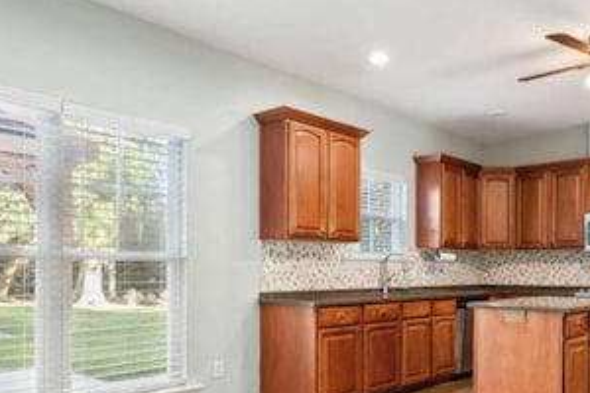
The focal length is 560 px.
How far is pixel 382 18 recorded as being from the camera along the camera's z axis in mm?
3980

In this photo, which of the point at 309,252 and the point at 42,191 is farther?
the point at 309,252

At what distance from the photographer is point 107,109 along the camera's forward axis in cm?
399

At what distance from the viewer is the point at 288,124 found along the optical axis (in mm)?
4614

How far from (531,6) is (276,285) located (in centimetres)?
286

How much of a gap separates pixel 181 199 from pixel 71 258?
2.87 ft

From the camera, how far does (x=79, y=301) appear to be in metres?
3.73

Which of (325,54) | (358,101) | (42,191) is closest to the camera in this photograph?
(42,191)

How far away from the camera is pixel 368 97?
5.73 metres

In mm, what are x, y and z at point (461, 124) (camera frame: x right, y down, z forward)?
(1989, -834, 6576)

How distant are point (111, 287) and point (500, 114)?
437 cm

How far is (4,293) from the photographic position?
347 cm

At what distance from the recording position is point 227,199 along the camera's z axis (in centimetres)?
453

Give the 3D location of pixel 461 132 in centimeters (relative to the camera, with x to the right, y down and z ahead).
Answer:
(210, -78, 693)

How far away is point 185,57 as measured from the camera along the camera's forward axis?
4.45 meters

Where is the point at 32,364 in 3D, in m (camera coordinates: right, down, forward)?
(-1.53, 1.02, 3.51)

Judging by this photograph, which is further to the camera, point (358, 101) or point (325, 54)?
point (358, 101)

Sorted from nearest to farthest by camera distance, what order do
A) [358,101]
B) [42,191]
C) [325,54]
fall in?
[42,191] < [325,54] < [358,101]

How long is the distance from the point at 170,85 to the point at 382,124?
247cm

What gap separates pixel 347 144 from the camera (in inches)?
199

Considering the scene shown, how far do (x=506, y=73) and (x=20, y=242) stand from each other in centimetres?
387

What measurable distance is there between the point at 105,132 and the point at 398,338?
2791mm

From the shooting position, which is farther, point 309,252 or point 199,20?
point 309,252
